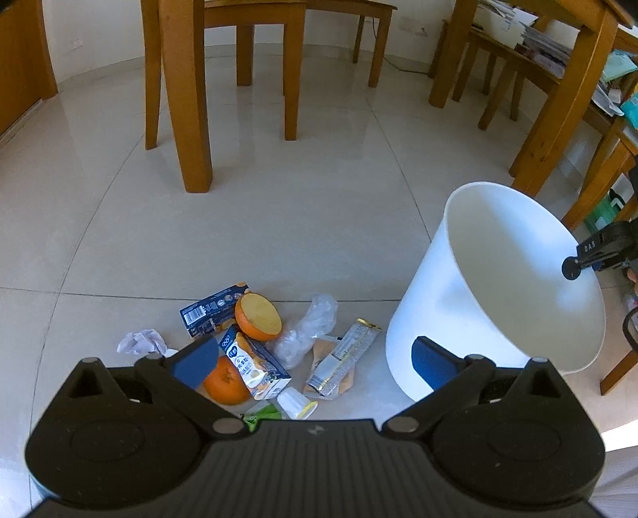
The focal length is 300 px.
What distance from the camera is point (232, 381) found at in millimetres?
372

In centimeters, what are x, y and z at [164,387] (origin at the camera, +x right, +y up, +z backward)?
(-4.8, -3.2, -7.4)

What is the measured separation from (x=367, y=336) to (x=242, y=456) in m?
0.418

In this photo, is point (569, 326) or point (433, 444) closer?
point (433, 444)

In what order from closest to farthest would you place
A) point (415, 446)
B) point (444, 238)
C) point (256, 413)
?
1. point (415, 446)
2. point (444, 238)
3. point (256, 413)

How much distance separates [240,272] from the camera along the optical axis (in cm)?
47.0

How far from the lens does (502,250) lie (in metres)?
0.371

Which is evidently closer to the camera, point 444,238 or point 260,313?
point 444,238

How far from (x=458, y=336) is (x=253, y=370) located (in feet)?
0.832

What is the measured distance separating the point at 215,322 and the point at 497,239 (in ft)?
1.363

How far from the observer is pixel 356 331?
0.458 meters

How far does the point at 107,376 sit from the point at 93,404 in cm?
1.6

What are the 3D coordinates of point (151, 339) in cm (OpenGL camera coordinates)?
(-25.9, -9.2, -37.9)

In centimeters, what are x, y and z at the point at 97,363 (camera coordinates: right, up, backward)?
(-7.8, -3.0, -7.6)

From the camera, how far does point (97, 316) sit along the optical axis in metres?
0.374

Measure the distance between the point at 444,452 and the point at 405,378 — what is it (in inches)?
14.72

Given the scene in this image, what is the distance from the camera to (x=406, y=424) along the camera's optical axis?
0.206 feet

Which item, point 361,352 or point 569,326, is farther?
point 361,352

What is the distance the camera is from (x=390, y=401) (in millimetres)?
429

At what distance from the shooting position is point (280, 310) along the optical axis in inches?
17.75

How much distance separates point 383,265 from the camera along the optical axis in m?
0.528

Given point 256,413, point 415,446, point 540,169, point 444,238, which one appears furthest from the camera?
point 540,169

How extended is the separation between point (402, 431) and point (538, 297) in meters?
0.418
